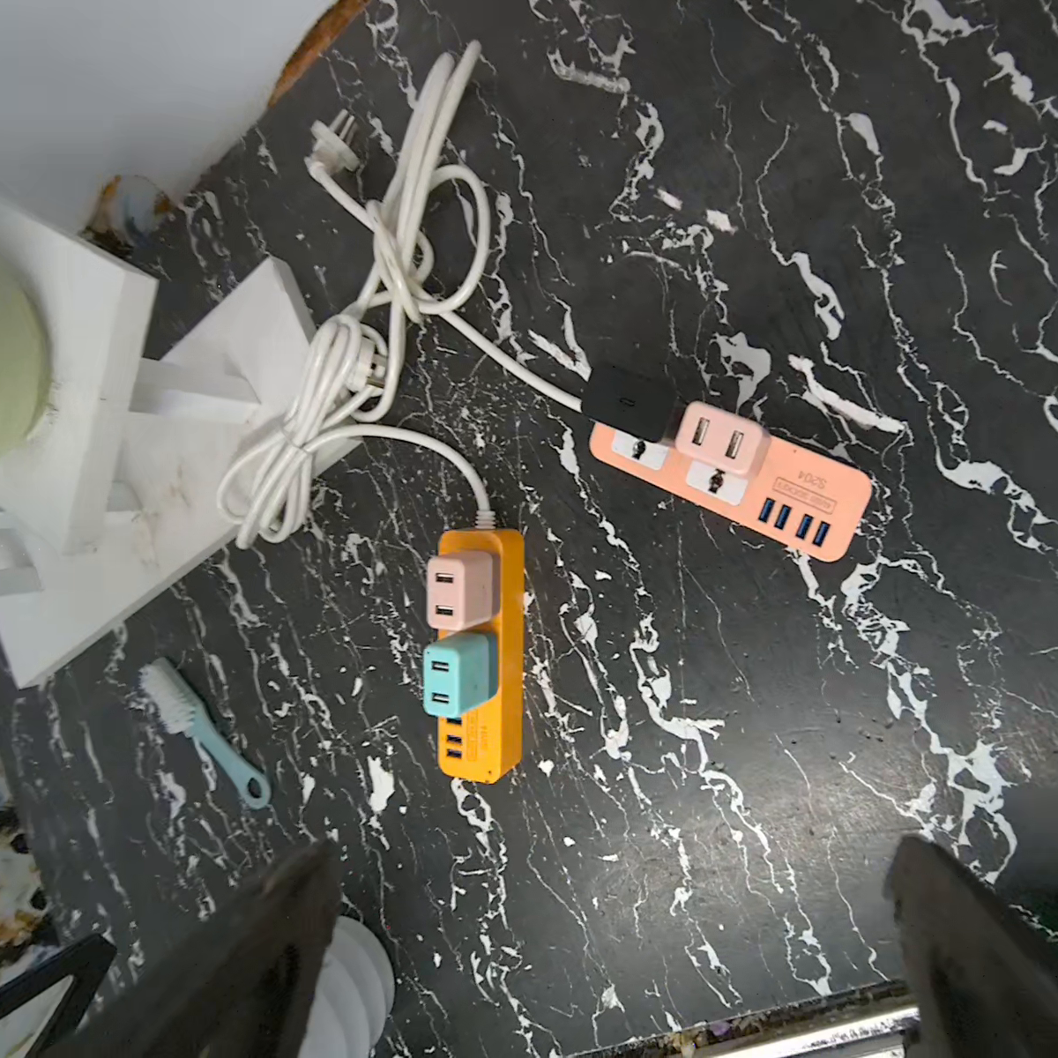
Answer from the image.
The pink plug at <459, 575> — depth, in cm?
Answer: 34.2 cm
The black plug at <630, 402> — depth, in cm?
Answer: 30.0 cm
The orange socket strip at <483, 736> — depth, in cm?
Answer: 39.6 cm
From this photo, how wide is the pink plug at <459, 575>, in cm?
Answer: 4.2 cm
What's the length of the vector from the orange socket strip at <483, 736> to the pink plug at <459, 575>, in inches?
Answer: 4.6 in
